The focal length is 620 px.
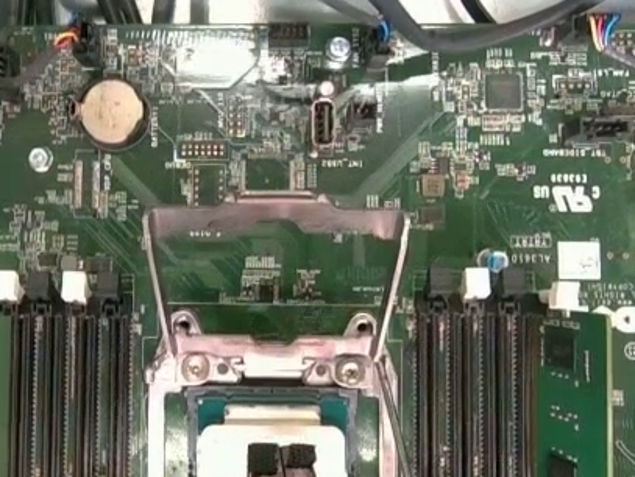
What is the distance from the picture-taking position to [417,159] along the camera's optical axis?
7.79 inches

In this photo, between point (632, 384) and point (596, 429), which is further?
point (632, 384)

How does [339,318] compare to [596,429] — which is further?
[339,318]

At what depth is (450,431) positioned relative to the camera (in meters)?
0.192

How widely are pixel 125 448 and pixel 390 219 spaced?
10.7 centimetres

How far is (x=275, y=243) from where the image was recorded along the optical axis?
0.632ft

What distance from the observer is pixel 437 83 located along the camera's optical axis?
200 mm

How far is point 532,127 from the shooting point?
0.661ft

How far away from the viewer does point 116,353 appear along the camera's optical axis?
7.26 inches

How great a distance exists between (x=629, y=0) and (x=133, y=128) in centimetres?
17.0

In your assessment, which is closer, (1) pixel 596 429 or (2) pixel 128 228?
(1) pixel 596 429

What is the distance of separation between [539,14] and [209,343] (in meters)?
0.141

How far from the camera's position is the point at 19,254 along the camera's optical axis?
18.6 cm

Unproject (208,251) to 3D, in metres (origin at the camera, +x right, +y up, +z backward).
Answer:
(-0.034, -0.004, -0.191)

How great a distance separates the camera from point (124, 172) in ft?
0.622

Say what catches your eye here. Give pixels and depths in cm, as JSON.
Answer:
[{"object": "cpu cover", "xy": [275, 219], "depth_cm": 19.3}, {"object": "green memory module", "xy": [571, 434], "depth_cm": 17.5}]

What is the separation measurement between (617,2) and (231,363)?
174 mm

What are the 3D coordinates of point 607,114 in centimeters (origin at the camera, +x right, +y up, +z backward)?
(8.9, 3.9, -20.2)
